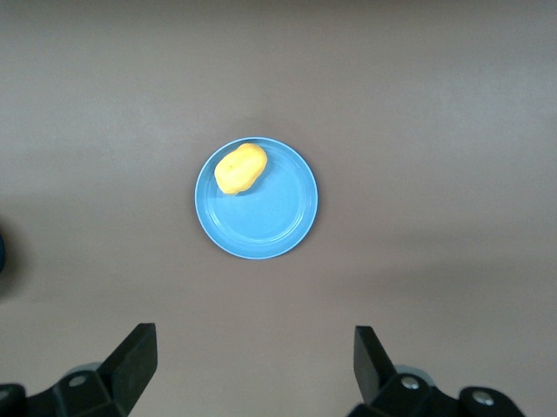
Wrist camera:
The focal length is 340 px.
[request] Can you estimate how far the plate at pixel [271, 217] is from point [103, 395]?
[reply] 46.6 cm
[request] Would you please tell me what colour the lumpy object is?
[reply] It is yellow.
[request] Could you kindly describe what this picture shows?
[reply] The picture looks down at a plain greyish surface where a smooth, lumpy item rests on a round dish, with a pair of black gripper fingers at the bottom.
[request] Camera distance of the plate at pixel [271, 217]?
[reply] 56.4 cm
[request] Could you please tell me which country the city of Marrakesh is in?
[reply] Morocco.
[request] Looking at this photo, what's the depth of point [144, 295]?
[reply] 59.2 cm
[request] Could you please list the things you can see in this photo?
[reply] I can see a round plate with a lumpy object on it, a plain flat surface, two dark gripper fingers, and part of something dark at the left edge.
